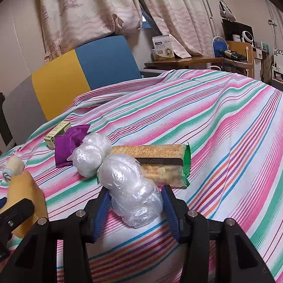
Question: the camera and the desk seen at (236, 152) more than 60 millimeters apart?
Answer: Yep.

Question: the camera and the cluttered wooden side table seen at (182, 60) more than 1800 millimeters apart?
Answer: Nope.

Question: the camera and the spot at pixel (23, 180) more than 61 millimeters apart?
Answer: Yep.

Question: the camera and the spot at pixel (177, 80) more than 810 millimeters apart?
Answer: Nope.

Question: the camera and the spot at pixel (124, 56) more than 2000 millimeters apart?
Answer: Nope.

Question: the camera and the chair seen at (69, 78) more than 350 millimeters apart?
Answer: Yep.

